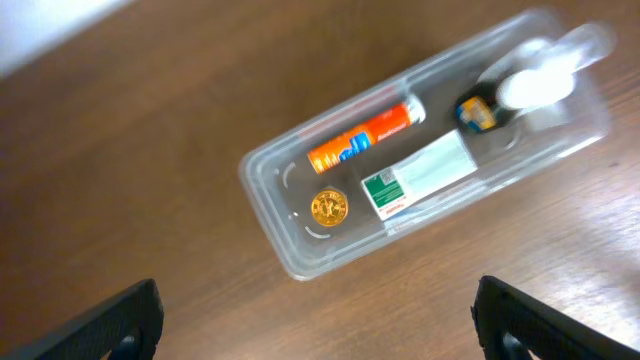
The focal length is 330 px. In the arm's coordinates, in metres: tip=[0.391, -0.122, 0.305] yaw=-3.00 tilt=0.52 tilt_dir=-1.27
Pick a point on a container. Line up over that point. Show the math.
Container: at (521, 148)
Spot straight below the gripper: (342, 222)
Gap right in the picture ≈ 0.214 m
Gap up in the picture ≈ 0.092 m
Picture right, in the arm's axes = (cos(yaw), sin(yaw)) = (cos(-3.00), sin(-3.00)) = (-0.990, -0.141)
Picture up, in the arm's axes = (-sin(yaw), cos(yaw)) = (0.141, -0.990)
Move = gap right × picture right + gap up × picture up = 0.214 × (-0.990, -0.141) + 0.092 × (0.141, -0.990) = (-0.199, -0.121) m
New position = tip + move = (0.391, -0.122) + (-0.199, -0.121) = (0.192, -0.243) m
Distance to move = √((-0.199)² + (-0.121)²) = 0.233 m
Already lined up (within 0.02 m)? 0.233 ≥ 0.02, so no
